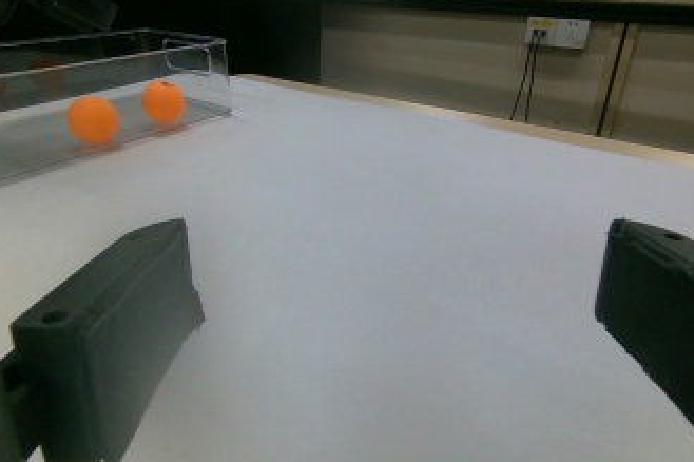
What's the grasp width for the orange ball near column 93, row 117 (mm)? approx. 39 mm
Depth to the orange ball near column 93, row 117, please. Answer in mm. approx. 377 mm
